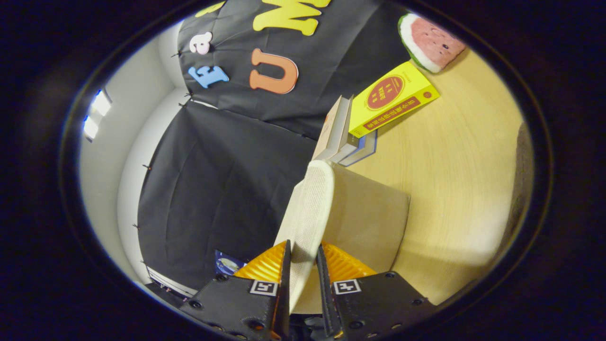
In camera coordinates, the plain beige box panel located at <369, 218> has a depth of 161 millimetres.
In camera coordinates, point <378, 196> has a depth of 176 millimetres.
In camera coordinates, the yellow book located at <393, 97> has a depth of 271 millimetres.
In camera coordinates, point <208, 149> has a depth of 1035 millimetres.
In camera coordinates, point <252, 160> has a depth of 1051 millimetres.
